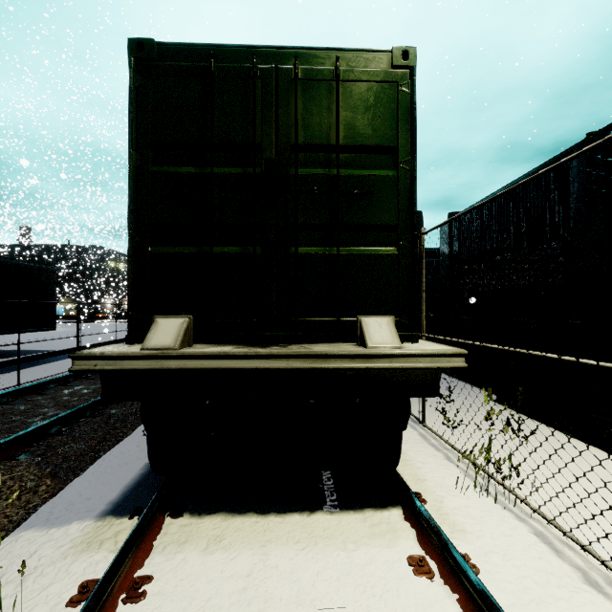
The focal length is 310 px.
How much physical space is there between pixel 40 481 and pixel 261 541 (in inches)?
105

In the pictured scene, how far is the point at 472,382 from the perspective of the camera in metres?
7.77

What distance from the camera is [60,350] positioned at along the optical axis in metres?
13.8

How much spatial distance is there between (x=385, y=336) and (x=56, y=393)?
7360mm

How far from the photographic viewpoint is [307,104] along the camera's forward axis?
2762 mm

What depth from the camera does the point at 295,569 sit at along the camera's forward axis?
2.04 m

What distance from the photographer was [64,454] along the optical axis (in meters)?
3.79

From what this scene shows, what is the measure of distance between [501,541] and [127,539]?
2.67m

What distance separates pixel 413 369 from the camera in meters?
2.28

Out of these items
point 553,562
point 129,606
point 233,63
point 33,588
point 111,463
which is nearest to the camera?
point 129,606

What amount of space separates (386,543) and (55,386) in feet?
26.0

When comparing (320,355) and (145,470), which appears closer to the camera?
(320,355)

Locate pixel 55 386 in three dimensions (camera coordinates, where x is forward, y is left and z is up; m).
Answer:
(7.02, 5.73, -1.85)

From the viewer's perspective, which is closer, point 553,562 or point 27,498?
point 553,562

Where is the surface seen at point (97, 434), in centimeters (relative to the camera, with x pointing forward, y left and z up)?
(440, 301, -185)

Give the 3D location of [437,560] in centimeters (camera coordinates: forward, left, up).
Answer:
(204, -88, -170)

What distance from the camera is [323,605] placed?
5.81 feet

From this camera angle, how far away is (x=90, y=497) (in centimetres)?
287

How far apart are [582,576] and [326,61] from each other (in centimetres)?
441

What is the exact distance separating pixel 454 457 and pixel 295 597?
8.78ft

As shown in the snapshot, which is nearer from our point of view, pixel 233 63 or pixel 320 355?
pixel 320 355

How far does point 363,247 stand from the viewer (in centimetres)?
279

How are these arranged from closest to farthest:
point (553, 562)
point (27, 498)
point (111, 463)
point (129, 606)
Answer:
point (129, 606)
point (553, 562)
point (27, 498)
point (111, 463)
